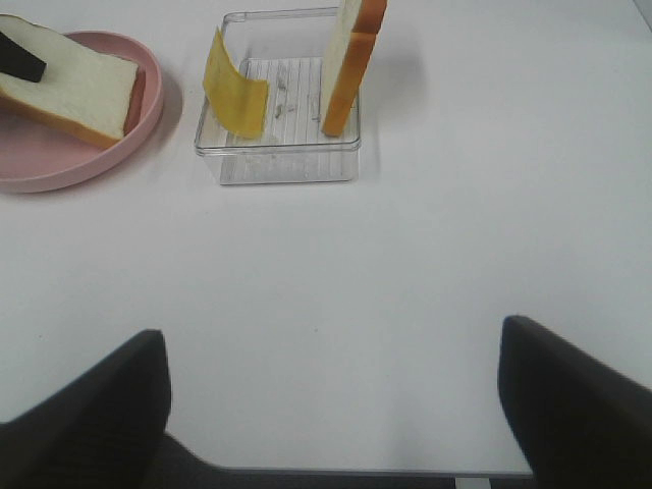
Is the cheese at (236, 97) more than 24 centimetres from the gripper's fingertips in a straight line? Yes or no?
Yes.

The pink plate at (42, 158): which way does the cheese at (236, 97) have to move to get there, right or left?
Left.

